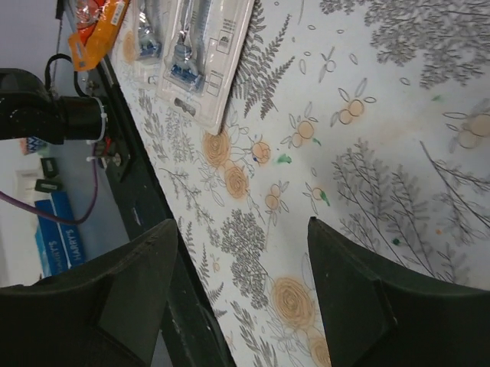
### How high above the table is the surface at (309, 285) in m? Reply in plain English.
Measured up from the table, the surface at (309, 285) is at 0.000 m.

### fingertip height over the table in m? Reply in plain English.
To bring its tips level with the table, the hand must descend 0.071 m.

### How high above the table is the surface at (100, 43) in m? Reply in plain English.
Measured up from the table, the surface at (100, 43) is at 0.021 m.

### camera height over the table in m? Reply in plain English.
The lens's height over the table is 0.169 m.

